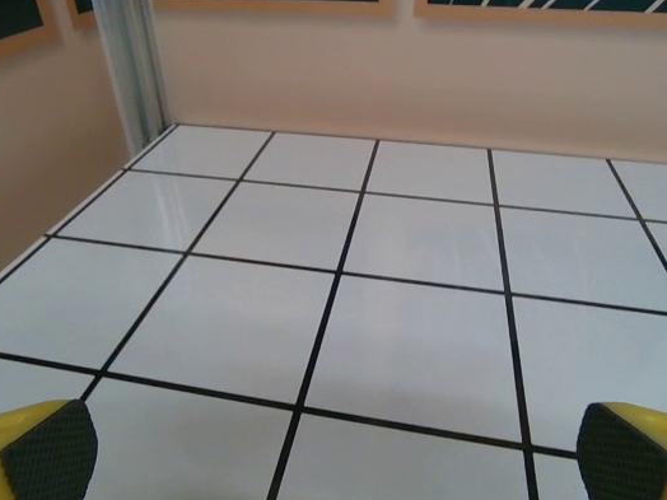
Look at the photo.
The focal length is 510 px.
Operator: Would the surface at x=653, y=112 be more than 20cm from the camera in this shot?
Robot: yes
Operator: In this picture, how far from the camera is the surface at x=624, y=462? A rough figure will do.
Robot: 8cm
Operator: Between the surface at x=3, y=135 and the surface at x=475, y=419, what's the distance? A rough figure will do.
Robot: 36cm
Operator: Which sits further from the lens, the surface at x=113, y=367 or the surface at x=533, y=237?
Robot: the surface at x=533, y=237
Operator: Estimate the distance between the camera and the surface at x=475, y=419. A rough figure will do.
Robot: 22cm
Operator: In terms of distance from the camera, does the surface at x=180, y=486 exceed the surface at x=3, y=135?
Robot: no
